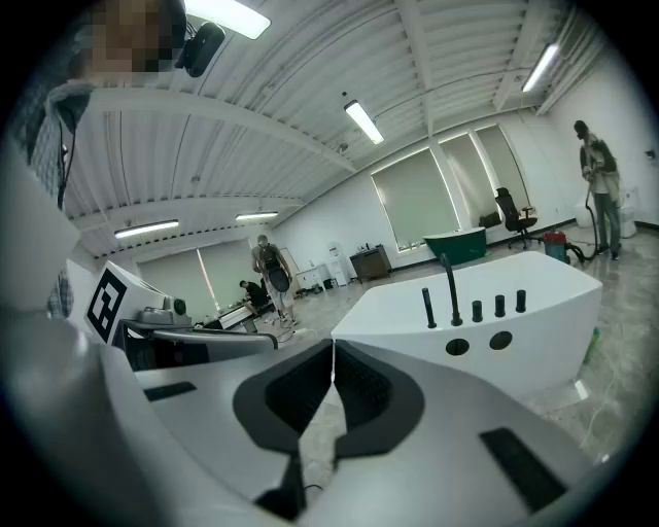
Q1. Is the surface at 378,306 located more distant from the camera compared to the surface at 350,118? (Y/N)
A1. N

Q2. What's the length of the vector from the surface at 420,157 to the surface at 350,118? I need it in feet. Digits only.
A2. 7.0

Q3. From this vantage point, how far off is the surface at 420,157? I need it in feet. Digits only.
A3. 10.0

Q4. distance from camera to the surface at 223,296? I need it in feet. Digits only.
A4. 13.8

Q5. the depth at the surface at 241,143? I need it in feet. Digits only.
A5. 5.6

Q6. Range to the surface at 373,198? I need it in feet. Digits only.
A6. 12.7

